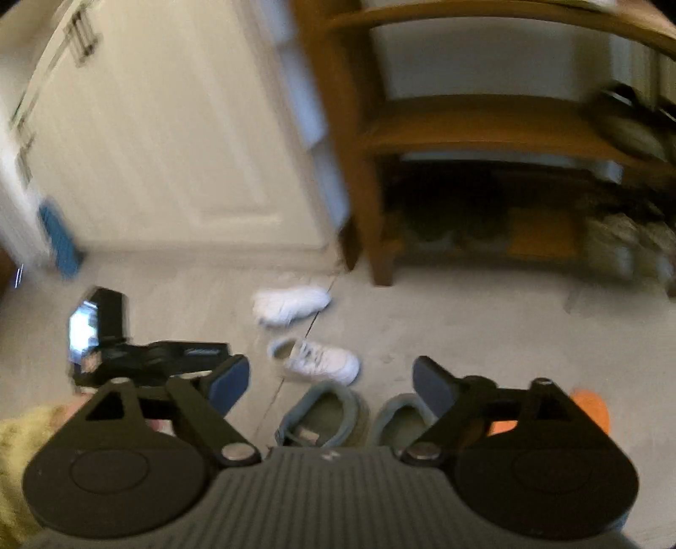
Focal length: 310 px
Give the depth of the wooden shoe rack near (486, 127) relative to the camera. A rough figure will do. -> ~35cm.
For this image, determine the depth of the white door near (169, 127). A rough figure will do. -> ~48cm.
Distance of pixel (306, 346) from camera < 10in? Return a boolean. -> False
